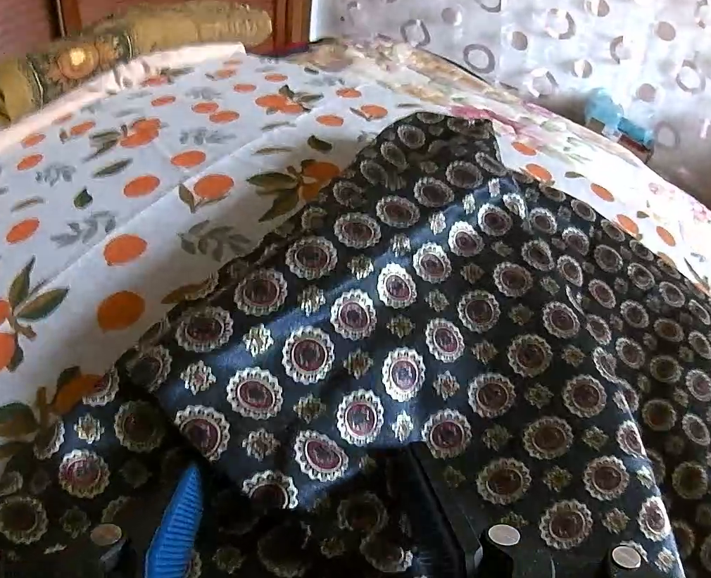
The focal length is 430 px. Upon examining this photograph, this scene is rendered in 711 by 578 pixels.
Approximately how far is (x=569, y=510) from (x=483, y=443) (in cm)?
3.6

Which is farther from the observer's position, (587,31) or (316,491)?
(587,31)

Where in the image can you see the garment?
[449,312]

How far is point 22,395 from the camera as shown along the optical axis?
130 millimetres

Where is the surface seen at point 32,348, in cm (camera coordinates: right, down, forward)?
(-13.1, 2.2, 14.6)

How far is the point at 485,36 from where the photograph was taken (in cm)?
158.2

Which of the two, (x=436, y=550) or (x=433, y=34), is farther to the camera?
(x=433, y=34)

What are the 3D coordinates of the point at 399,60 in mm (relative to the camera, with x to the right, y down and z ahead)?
(145, -679, 1194)

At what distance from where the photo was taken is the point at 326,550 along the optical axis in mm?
104

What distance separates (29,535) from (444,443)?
0.13 meters

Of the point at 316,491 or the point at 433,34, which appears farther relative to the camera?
the point at 433,34

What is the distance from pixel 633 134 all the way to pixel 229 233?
192.6cm

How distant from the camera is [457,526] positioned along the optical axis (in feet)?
0.25

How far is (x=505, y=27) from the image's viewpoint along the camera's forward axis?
1524 millimetres

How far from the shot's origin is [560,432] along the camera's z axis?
0.427 ft

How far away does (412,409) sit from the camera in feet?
0.44

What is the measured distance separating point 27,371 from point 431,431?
0.15 metres

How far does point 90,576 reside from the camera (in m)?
0.05
